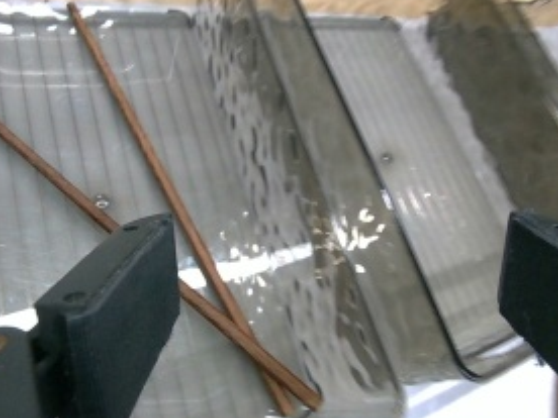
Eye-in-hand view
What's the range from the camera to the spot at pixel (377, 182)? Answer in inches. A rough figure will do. Close to 7 in.
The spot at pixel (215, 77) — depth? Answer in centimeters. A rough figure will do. I'd say 27 cm.
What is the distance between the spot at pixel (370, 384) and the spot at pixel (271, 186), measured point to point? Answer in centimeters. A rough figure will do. I'd say 10 cm.
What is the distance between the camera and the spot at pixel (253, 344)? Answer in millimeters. I'd say 205 mm.
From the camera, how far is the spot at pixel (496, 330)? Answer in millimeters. Around 266 mm.
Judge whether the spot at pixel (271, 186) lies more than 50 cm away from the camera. no
